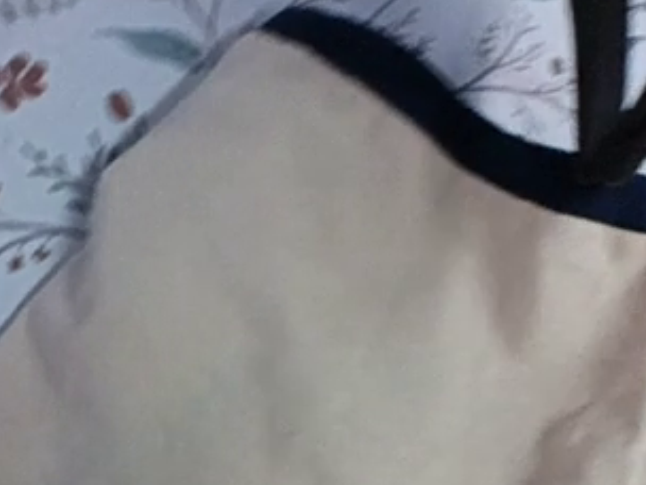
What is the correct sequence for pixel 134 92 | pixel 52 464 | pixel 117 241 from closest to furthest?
pixel 52 464 → pixel 117 241 → pixel 134 92

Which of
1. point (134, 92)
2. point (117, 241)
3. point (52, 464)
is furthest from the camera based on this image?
point (134, 92)

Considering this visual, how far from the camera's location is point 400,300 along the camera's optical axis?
0.577ft

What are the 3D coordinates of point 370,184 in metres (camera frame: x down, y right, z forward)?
(-0.015, 0.012, 0.186)

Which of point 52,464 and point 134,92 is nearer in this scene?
point 52,464

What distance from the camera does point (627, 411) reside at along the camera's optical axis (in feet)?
0.598

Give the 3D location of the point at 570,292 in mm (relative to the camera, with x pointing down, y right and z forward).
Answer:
(13, 68, 191)

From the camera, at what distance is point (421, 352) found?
17.3cm

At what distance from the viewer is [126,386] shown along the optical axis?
15.1cm

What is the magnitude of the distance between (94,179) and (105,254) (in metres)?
0.027

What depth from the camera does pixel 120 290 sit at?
0.516 ft

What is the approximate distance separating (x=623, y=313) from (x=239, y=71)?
12.5cm

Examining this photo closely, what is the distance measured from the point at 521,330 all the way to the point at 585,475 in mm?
41

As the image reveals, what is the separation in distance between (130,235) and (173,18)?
7.6 centimetres

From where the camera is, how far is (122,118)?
0.186m

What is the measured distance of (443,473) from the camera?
16.4cm

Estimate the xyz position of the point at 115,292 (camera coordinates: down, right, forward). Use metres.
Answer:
(0.011, -0.046, 0.157)

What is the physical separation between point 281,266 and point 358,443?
45 mm

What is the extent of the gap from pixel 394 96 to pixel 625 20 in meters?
0.069

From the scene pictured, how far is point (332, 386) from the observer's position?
0.534ft

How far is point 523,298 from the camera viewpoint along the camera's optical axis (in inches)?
7.34

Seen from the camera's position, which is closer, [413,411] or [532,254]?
[413,411]

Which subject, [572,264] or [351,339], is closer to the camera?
[351,339]
